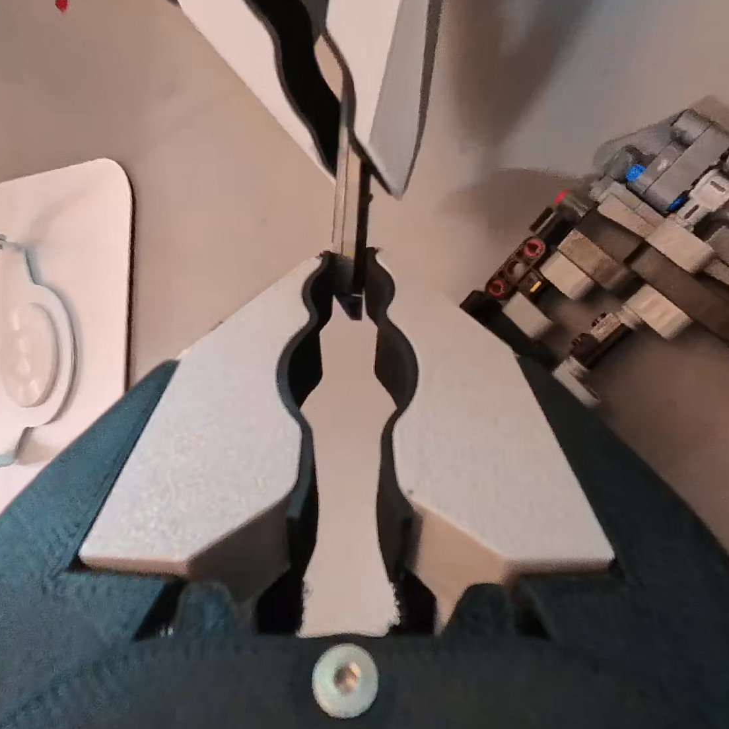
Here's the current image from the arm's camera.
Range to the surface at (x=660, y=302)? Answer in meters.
0.142 meters or so.
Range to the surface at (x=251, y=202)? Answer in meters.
0.235 meters or so.
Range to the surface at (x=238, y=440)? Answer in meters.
0.080 meters or so.
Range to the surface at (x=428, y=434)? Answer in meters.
0.081 meters or so.
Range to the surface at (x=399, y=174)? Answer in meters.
0.136 meters or so.
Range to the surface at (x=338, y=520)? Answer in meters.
0.219 meters or so.
